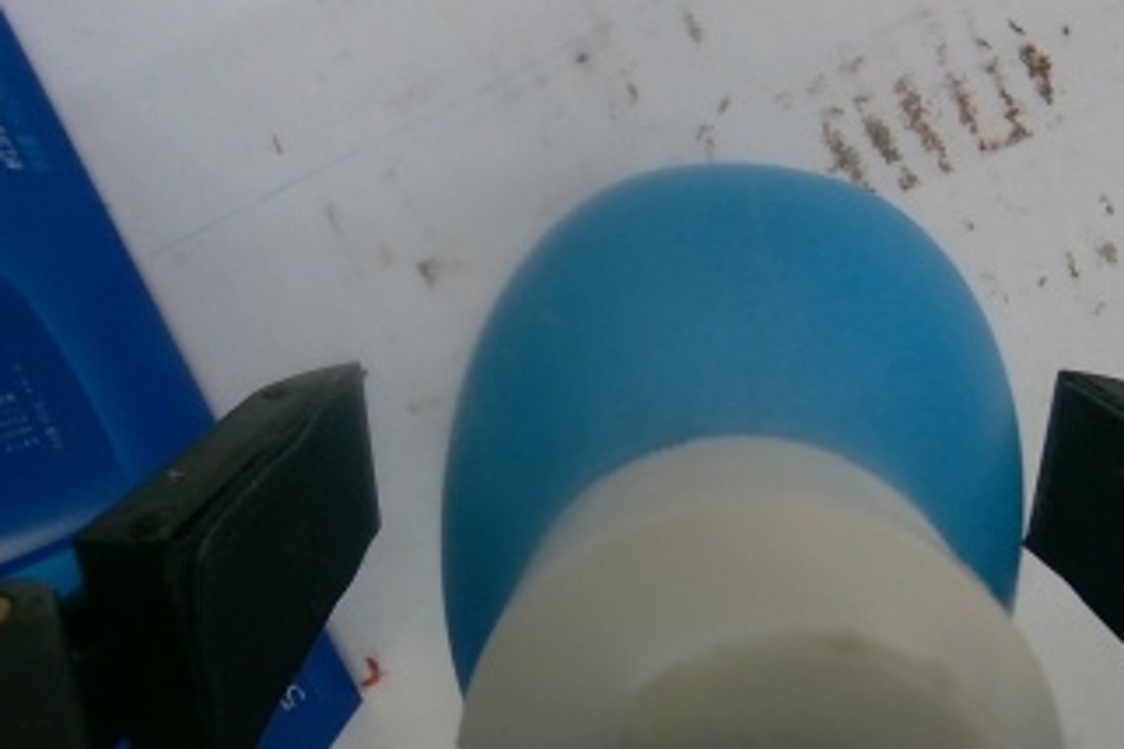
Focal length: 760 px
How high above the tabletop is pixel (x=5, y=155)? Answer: 2.9 cm.
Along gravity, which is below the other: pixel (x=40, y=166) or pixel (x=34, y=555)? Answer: Pixel (x=40, y=166).
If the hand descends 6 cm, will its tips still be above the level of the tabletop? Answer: Yes.
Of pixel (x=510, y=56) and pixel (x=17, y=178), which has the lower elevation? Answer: Pixel (x=510, y=56).
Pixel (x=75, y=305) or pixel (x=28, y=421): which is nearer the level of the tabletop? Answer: Pixel (x=75, y=305).
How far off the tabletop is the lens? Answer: 22.5 cm.
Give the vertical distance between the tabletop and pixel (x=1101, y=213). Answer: 0.0 cm.
